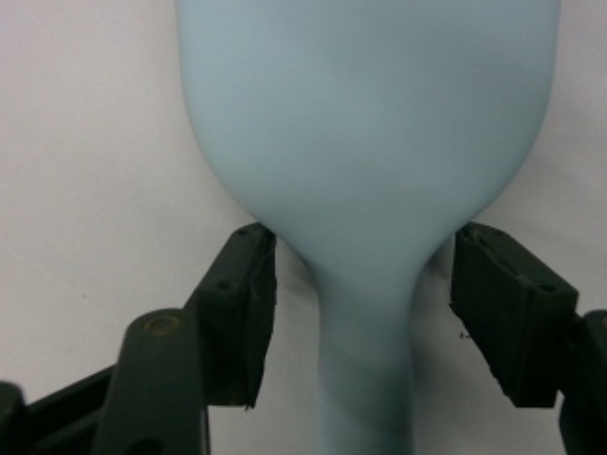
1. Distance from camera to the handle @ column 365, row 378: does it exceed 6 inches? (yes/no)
no
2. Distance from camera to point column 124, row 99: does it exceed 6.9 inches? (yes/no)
no
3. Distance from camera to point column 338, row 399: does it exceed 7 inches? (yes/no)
no
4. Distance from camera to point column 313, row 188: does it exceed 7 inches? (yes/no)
no
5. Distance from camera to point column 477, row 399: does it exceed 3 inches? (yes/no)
yes
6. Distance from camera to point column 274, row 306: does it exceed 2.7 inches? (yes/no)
yes
